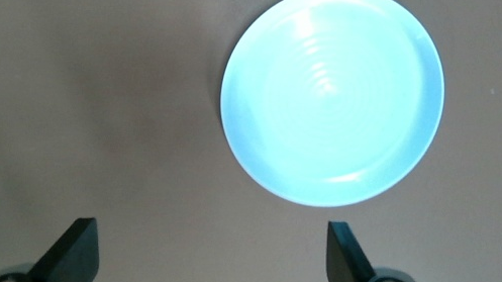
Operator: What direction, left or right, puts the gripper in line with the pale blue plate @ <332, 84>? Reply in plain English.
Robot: My answer: right.
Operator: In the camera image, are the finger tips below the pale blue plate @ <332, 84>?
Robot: Yes.
